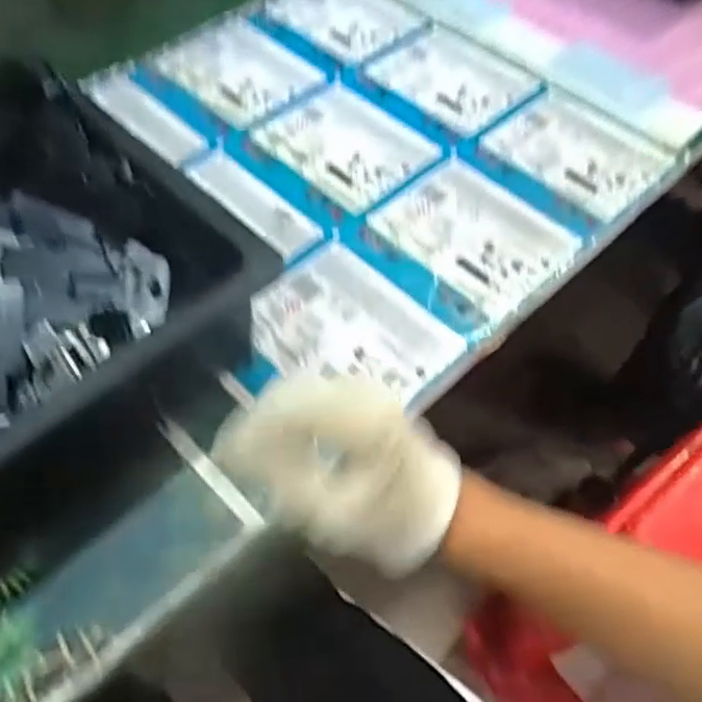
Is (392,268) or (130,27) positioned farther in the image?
(130,27)

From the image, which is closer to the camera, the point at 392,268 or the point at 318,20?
the point at 392,268

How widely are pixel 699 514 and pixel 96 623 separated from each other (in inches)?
21.48

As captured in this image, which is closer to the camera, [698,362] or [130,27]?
[698,362]

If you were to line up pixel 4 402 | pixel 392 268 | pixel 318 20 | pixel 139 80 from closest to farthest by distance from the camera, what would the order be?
pixel 4 402 < pixel 392 268 < pixel 139 80 < pixel 318 20

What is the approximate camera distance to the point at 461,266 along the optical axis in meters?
0.51

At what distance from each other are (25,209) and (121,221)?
0.187 ft

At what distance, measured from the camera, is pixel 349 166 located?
0.57 metres

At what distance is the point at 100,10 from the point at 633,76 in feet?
3.69

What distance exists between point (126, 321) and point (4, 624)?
0.17 metres

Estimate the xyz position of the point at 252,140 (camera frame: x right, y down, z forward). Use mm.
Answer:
(-87, -186, 588)

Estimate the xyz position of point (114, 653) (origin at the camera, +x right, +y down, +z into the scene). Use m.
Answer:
(-0.126, 0.161, 0.355)

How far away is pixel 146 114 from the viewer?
0.60 metres

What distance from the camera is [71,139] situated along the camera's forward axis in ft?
1.42

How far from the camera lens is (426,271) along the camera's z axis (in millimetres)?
504

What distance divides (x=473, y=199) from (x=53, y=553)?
0.40 m

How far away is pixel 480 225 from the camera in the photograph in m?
0.53

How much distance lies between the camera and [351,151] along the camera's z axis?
57.9cm

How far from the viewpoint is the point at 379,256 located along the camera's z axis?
20.19 inches

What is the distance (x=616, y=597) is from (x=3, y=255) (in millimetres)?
368

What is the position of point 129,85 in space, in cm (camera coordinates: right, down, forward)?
(-20.8, -25.0, 62.8)

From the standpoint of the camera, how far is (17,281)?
0.38m

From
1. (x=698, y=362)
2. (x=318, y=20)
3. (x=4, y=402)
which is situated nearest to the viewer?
(x=4, y=402)
